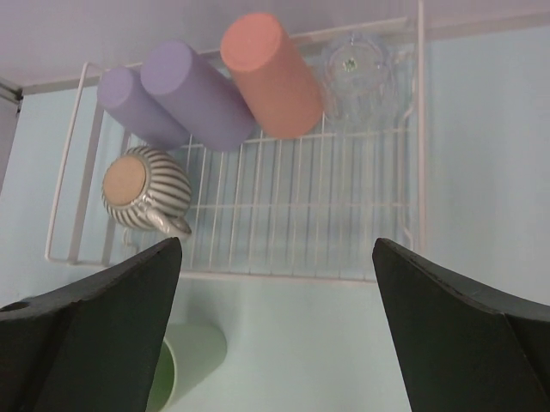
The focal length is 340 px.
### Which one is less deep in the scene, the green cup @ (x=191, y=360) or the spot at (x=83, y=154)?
The green cup @ (x=191, y=360)

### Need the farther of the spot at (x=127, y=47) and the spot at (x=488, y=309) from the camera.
The spot at (x=127, y=47)

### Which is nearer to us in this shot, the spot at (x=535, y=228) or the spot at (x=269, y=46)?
The spot at (x=269, y=46)

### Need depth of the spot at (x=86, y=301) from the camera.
7.9 cm

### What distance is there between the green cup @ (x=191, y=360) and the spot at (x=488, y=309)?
32.3 cm

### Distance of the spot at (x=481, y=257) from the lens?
35.2 cm

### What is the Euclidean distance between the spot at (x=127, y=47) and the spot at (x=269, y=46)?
35.7 cm

